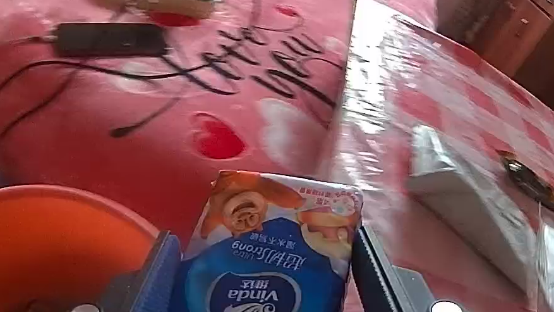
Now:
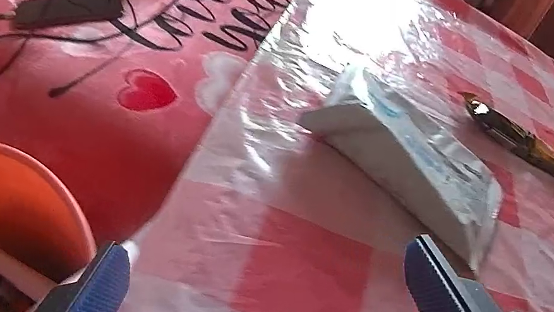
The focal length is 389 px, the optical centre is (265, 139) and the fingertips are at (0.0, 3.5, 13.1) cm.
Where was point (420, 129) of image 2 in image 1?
[480, 186]
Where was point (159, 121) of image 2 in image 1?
[237, 170]
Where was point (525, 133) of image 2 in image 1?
[545, 184]
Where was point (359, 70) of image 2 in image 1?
[431, 134]
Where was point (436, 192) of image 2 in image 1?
[506, 241]
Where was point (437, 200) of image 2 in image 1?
[507, 247]
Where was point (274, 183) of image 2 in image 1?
[395, 240]
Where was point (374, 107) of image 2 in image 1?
[460, 172]
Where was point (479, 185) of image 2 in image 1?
[524, 230]
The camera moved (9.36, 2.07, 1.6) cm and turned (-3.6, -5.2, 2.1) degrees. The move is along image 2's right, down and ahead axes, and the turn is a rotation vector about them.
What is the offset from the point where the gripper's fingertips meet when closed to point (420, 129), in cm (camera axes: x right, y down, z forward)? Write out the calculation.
In image 1: (480, 186)
Lens distortion: too large to triangulate
Depth by eye ~ 24.4 cm
Right of the camera ~ 10.3 cm
Down from the camera ~ -0.7 cm
From the fingertips = (right, down, depth) - fingertips = (10.3, -0.7, 24.4) - (0.0, 3.5, 13.1) = (10.3, -4.2, 11.3) cm
Between the fingers? no
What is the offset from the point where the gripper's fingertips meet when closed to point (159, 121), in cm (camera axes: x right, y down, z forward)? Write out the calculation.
In image 1: (237, 170)
Lens distortion: small
With the camera's turn undone = (237, 170) rotated by (3.6, 5.2, -2.1) degrees = (273, 146)
Shift in x = 273 - 159 = 114 px
Pixels from centre = 273 - 265 = 8 px
Depth = (focal length * move right - pixels from centre * move ahead) / shift = (389 * 9.36 - 8 * 1.6) / 114 = (3641.04 - 12.8) / 114 = 3628.24 / 114 = 31.8 cm
Right of the camera ~ -8.9 cm
Down from the camera ~ -1.5 cm
From the fingertips = (right, down, depth) - fingertips = (-8.9, -1.5, 31.8) - (0.0, 3.5, 13.1) = (-8.9, -5.0, 18.7) cm
Between the fingers? no
